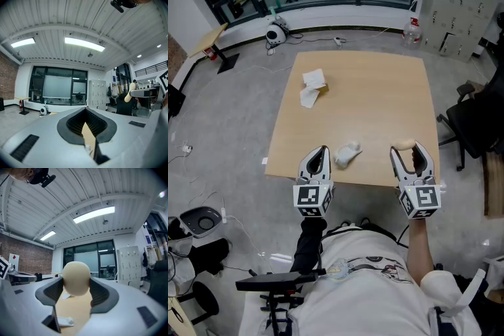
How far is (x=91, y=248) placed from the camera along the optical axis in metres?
3.021

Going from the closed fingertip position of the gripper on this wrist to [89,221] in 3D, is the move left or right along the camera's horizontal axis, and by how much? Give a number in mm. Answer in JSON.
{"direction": "right", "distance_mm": 244}

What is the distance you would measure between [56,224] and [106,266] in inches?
120.98

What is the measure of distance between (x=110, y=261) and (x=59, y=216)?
9.561ft

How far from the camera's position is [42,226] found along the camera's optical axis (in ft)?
5.203

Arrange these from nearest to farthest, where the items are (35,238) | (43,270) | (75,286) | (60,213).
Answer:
(75,286) < (60,213) < (35,238) < (43,270)

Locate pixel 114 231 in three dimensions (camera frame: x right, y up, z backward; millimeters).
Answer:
(1601, 1064, -2306)

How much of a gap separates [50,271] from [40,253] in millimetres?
1589

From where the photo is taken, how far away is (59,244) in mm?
3433

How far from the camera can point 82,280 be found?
83mm

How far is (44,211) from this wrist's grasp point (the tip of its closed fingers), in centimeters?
202.8

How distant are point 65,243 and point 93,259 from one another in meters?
2.117

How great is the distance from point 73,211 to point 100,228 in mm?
1512

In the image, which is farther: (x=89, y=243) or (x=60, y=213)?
(x=89, y=243)

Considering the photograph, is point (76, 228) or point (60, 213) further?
point (76, 228)

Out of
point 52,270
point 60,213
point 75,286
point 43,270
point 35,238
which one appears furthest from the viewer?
point 52,270

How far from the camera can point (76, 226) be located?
6.567 ft

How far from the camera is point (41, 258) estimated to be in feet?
8.740

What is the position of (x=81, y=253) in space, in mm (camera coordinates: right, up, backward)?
(-153, -116, -3136)

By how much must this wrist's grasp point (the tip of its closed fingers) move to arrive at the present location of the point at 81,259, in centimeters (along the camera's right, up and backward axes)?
(-10.5, -44.3, -293.0)

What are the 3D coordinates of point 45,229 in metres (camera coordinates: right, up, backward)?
(-1.525, 0.947, -1.540)

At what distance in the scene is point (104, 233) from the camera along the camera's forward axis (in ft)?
8.131

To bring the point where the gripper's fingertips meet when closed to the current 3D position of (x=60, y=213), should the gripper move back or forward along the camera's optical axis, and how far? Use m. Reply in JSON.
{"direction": "forward", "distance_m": 1.122}

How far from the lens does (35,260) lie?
2.251 metres

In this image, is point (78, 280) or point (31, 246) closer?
point (78, 280)

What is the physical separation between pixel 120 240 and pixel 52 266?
4.733 metres

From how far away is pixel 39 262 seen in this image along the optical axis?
252.9cm
